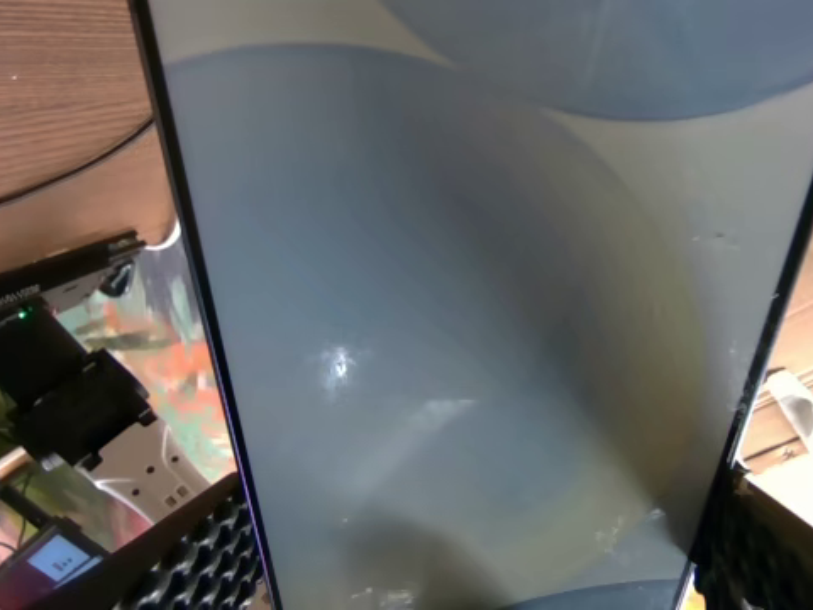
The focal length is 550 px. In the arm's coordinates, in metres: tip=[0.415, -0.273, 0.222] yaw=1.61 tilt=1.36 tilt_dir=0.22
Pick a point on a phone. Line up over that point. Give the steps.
Phone: at (498, 185)
Where the gripper would land: (451, 500)
Offset right in the image ≈ 0.039 m
Offset up in the image ≈ 0.020 m
Image right, in the arm's axes = (cos(yaw), sin(yaw)) = (cos(1.61), sin(1.61)) = (-0.039, 0.999)
Image up, in the arm's axes = (-sin(yaw), cos(yaw)) = (-0.999, -0.039)
Move = offset right * image right + offset up * image up = 0.039 * (-0.039, 0.999) + 0.020 * (-0.999, -0.039) = (-0.022, 0.038) m
Goal = tip + move = (0.415, -0.273) + (-0.022, 0.038) = (0.393, -0.235) m
Distance to move = sqrt((-0.022)^2 + 0.038^2) = 0.044 m
Lined up to begin with (within 0.02 m)? 0.044 >= 0.02, so no
